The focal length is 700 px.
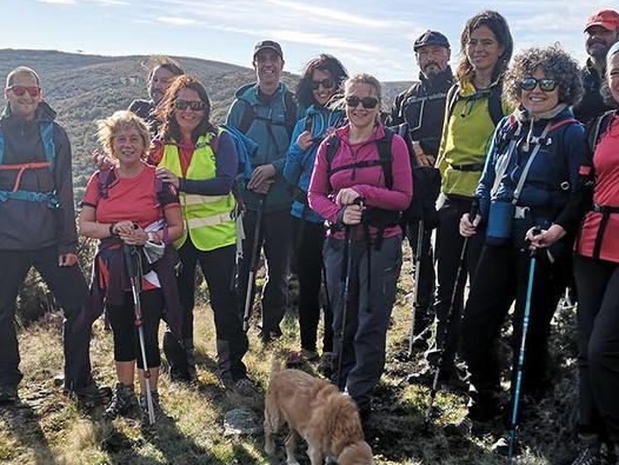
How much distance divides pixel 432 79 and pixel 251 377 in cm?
327

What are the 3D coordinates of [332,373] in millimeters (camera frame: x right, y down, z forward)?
(192, 1290, 6339)

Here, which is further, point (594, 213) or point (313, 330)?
point (313, 330)

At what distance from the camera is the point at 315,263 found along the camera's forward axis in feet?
22.1

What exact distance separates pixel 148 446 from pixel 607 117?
4069mm

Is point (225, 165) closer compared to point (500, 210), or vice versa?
point (500, 210)

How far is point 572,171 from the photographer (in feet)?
15.3

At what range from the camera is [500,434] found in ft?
17.3

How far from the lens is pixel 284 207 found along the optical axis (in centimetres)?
692

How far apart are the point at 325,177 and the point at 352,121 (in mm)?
460

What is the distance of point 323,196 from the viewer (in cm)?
535

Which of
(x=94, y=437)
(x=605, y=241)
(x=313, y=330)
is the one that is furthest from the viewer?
(x=313, y=330)

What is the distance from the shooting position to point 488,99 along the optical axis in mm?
5416

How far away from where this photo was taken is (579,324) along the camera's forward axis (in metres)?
4.63

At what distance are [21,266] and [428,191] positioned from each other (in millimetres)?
3659

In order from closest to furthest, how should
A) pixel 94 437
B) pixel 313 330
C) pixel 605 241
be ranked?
pixel 605 241 → pixel 94 437 → pixel 313 330

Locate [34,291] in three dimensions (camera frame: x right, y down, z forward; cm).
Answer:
(-392, 84, 959)

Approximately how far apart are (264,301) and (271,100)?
2.17m

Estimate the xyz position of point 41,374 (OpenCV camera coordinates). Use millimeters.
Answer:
(-2860, 1518, 7164)

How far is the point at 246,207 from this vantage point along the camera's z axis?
7294mm

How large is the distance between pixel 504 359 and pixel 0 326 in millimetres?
4493

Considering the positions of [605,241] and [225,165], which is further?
[225,165]

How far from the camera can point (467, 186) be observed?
18.1ft
